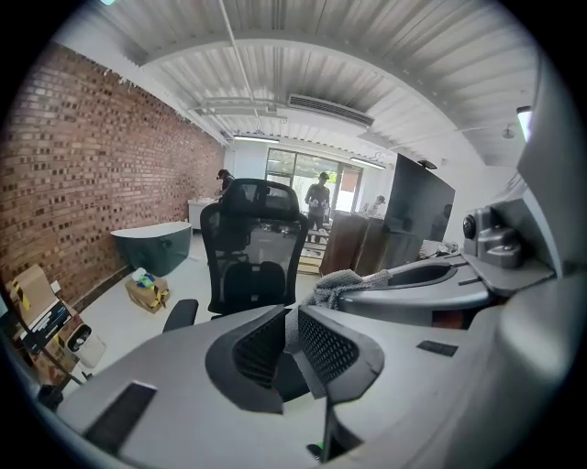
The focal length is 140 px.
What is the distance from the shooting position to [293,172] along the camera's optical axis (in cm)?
403.8

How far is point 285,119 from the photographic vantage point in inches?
83.82

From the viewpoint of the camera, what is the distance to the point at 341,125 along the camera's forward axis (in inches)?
75.01

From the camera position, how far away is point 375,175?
13.053ft

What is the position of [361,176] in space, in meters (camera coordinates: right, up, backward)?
(2.213, 1.845, -4.072)

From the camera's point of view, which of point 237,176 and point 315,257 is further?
point 237,176

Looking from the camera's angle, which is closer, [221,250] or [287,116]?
[221,250]

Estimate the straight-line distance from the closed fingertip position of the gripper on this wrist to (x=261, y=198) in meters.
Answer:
0.50

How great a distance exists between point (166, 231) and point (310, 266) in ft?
6.78

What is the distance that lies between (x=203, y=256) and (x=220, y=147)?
10.008ft

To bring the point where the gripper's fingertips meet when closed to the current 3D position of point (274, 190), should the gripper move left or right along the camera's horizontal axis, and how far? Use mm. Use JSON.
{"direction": "left", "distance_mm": 88}

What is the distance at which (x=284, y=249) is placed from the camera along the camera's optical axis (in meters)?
0.65

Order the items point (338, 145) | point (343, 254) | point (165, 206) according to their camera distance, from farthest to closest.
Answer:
1. point (338, 145)
2. point (165, 206)
3. point (343, 254)

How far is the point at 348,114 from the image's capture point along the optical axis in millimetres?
1623

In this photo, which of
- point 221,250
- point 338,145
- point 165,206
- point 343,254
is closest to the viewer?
point 221,250

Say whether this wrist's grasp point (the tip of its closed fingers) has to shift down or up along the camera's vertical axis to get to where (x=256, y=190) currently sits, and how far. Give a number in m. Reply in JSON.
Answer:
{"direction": "up", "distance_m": 0.226}

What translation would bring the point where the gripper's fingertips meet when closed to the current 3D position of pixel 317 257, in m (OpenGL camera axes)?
(0.403, -0.382, -2.230)

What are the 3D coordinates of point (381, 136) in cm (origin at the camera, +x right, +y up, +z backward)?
(184.5, 205.5, -229.2)

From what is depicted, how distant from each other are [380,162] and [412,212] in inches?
144.08

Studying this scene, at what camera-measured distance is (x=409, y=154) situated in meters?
2.50

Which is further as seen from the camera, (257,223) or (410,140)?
(410,140)

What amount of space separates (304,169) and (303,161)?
261mm

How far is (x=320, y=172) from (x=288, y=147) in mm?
1257

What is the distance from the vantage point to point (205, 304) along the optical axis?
3.746 feet

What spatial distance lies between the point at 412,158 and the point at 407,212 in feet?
9.67

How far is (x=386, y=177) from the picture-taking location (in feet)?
12.07

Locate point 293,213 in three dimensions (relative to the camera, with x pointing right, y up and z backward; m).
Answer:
(0.000, 0.081, -0.590)
